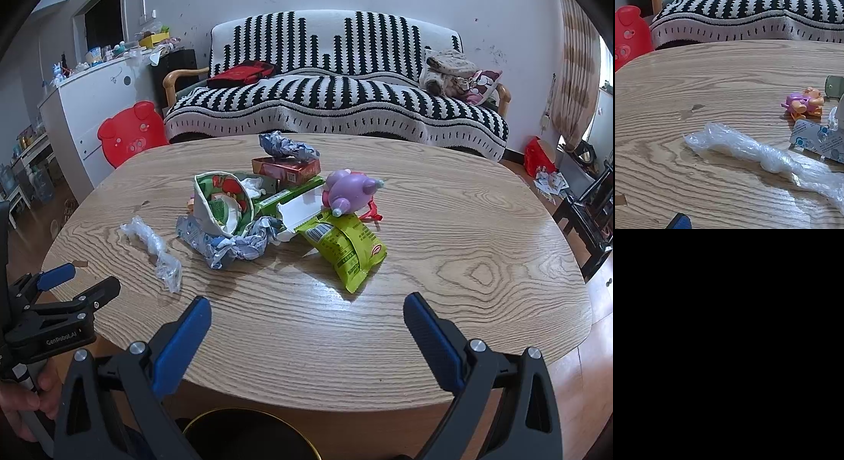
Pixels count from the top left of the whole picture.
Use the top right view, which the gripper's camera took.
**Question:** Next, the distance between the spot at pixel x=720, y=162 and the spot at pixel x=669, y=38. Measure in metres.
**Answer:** I get 0.863 metres.

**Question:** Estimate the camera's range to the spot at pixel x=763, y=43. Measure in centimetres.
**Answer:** About 51.5 centimetres from the camera.

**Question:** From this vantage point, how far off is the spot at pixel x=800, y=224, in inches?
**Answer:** Around 6.8 inches.

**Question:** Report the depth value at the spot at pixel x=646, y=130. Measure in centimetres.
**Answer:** The depth is 31.3 centimetres.

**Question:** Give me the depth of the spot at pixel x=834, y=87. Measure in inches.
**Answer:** 12.0 inches from the camera.

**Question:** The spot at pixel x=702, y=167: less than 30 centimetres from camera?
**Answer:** Yes.

